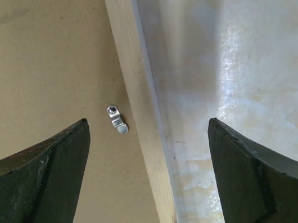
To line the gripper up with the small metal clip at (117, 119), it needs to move 2.4 centimeters to the left.
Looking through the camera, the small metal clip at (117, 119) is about 18.2 centimeters away.
